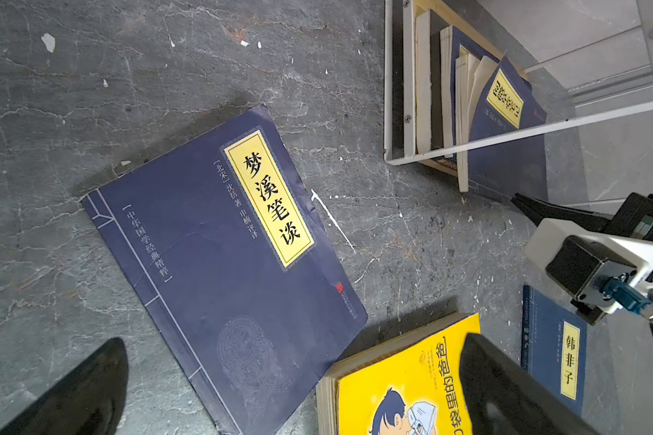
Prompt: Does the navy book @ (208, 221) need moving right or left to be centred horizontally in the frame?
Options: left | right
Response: right

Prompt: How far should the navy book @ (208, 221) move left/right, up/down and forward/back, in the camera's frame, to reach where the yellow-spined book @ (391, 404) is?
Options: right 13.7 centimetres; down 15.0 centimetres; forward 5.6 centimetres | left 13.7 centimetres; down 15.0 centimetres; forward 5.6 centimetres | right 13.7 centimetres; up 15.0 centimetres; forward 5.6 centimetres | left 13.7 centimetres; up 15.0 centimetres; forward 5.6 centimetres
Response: right 13.7 centimetres; down 15.0 centimetres; forward 5.6 centimetres

